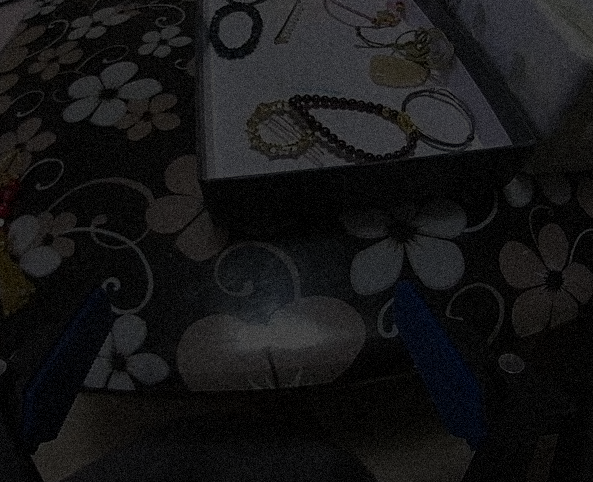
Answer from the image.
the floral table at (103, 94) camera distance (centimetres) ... 22.9
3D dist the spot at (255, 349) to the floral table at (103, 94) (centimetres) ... 19.9
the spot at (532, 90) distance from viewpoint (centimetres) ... 17.1
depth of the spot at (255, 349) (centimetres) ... 16.2
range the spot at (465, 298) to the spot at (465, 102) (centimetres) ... 12.9
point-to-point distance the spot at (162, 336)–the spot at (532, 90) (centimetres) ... 22.6
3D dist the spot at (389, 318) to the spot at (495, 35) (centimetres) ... 17.8
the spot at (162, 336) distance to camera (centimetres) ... 16.2
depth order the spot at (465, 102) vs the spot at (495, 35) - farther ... spot at (465, 102)
